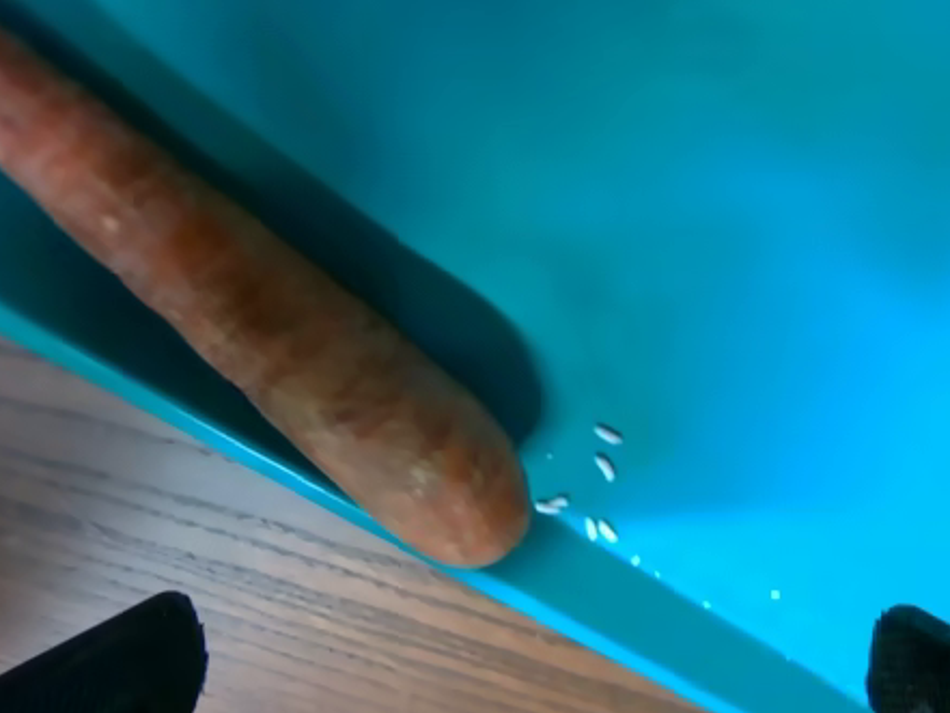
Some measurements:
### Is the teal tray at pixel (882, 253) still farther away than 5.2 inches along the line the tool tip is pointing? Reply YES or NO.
NO.

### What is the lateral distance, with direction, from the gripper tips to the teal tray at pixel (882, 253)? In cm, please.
For the teal tray at pixel (882, 253): 6.3 centimetres to the right.

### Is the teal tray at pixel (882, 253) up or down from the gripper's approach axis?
For pointing at the teal tray at pixel (882, 253), the required vertical shift in gripper coordinates is up.

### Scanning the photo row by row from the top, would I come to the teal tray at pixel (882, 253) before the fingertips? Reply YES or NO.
YES.

